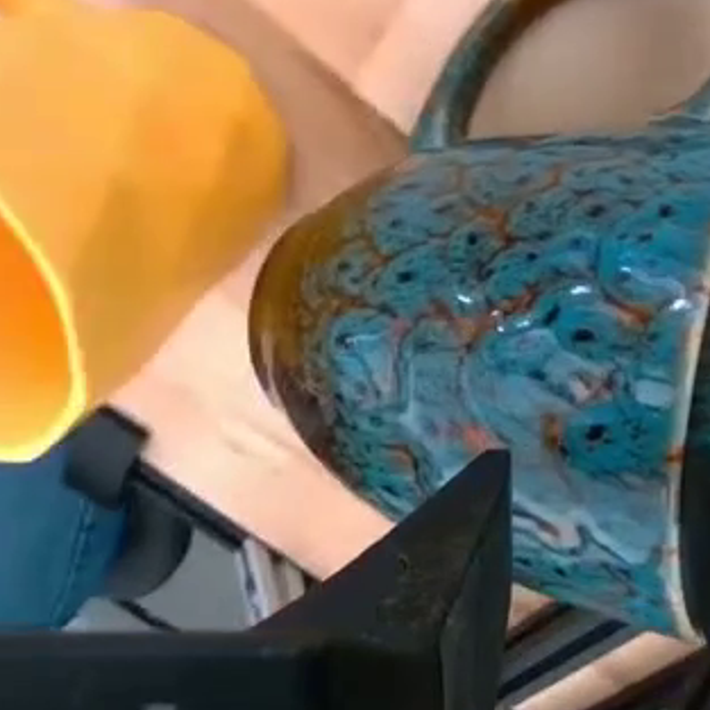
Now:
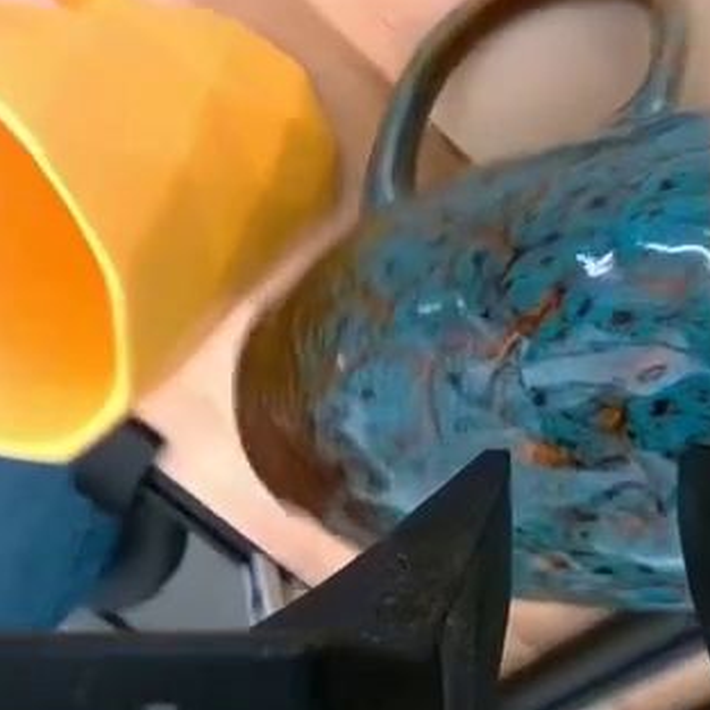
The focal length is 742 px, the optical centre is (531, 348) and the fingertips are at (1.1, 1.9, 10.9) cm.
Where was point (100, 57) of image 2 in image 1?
[32, 65]
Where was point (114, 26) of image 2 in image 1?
[49, 31]
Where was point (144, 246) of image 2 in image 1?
[86, 248]
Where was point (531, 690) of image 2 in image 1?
[520, 657]
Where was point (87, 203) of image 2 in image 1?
[23, 210]
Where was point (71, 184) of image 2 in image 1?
[4, 193]
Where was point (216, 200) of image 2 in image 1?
[163, 199]
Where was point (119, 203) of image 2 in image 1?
[60, 206]
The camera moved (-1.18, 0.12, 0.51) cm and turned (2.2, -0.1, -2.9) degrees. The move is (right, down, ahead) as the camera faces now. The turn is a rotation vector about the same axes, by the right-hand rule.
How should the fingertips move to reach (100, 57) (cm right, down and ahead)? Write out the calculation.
In image 1: (32, 65)
Lens distortion: small
With the camera's turn undone = (32, 65) rotated by (-2.2, 0.1, 2.9) degrees = (55, 73)
Disparity in x = 55 - 100 = -45 px
Pixels from centre = 55 - 531 = -476 px
Depth = (focal length * move right - pixels from centre * move ahead) / disparity = (742 * (-1.18) - (-476) * 0.51) / (-45) = (-875.56 - (-242.76)) / (-45) = -632.8 / (-45) = 14.1 cm
Right of the camera = (x - centre x) * depth / focal length = (100 - 531) * 14.1 / 742 = -8.2 cm
Down from the camera = (y - centre y) * depth / focal length = (57 - 348) * 14.1 / 742 = -5.5 cm
From the fingertips = (right, down, depth) - fingertips = (-8.2, -5.5, 14.1) - (1.1, 1.9, 10.9) = (-9.3, -7.4, 3.2) cm
Would the fingertips close on that exact spot? no
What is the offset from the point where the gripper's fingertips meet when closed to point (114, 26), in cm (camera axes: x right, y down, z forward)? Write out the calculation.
In image 1: (49, 31)
Lens distortion: small
With the camera's turn undone = (49, 31) rotated by (-2.2, 0.1, 2.9) degrees = (74, 41)
Disparity in x = 74 - 114 = -40 px
Pixels from centre = 74 - 531 = -457 px
Depth = (focal length * move right - pixels from centre * move ahead) / disparity = (742 * (-1.18) - (-457) * 0.51) / (-40) = (-875.56 - (-233.07)) / (-40) = -642.49 / (-40) = 16.1 cm
Right of the camera ~ -9.2 cm
Down from the camera ~ -7.1 cm
From the fingertips = (right, down, depth) - fingertips = (-9.2, -7.1, 16.1) - (1.1, 1.9, 10.9) = (-10.3, -9.0, 5.2) cm
Would the fingertips close on that exact spot? no
